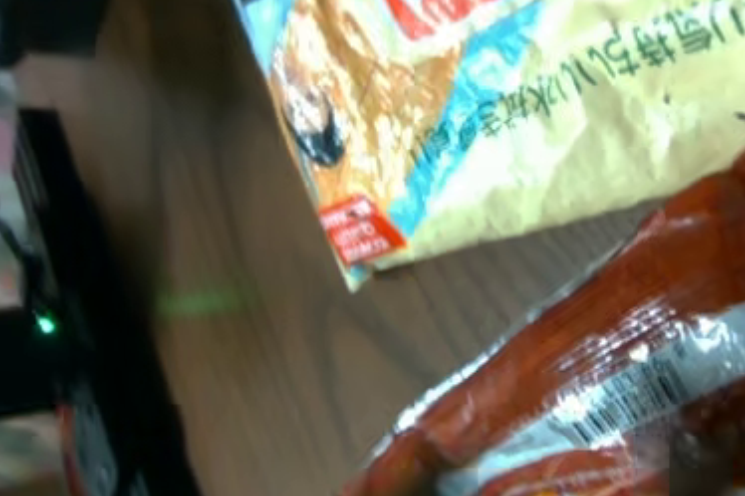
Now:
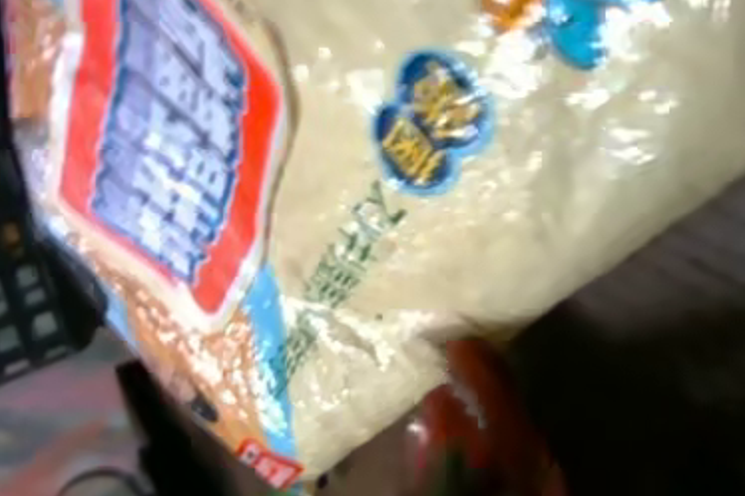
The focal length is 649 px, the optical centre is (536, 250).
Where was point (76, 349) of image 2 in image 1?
[3, 65]
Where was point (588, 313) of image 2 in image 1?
out of view
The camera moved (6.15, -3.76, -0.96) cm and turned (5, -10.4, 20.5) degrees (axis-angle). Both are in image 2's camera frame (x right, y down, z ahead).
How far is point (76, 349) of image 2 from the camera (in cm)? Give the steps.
Match in image 1: (3, 65)
Lens distortion: too large to triangulate
Depth ~ 42.5 cm
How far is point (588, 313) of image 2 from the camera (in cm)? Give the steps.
Match in image 1: out of view, so can't triangulate
Depth ~ 9.3 cm
